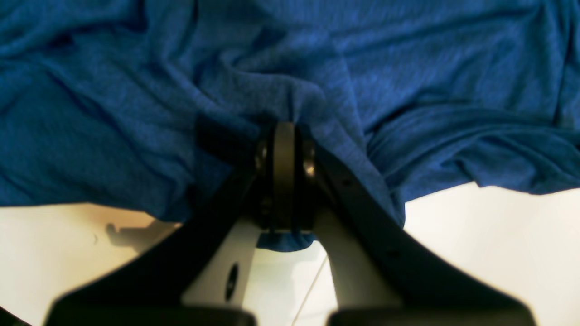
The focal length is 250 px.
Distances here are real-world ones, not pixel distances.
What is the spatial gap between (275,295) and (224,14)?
172 mm

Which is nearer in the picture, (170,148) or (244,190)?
(244,190)

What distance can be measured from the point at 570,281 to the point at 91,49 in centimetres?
35.6

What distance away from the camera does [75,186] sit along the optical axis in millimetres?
131

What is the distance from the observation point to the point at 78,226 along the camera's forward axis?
149 mm

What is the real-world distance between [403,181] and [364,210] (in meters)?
0.079

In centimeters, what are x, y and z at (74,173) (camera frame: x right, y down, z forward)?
(-11.2, 0.5, 12.8)

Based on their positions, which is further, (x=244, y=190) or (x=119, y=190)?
(x=119, y=190)

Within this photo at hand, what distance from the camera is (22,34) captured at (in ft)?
0.386

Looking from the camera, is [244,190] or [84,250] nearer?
[244,190]

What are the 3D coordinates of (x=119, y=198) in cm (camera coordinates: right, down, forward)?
(-9.2, 1.9, 13.3)

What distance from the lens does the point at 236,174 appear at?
0.290 ft

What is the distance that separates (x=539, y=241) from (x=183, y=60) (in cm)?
25.9

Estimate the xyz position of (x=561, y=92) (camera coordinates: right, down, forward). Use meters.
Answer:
(0.150, -0.040, 0.135)

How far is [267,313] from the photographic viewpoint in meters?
0.174

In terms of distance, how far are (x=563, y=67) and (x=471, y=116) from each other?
5.7 cm

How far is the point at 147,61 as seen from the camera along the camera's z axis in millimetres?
123

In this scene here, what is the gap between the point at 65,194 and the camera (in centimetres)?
13.2

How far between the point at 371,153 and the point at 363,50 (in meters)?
0.054

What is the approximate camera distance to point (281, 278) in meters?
0.167

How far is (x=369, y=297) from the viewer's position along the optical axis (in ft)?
0.197
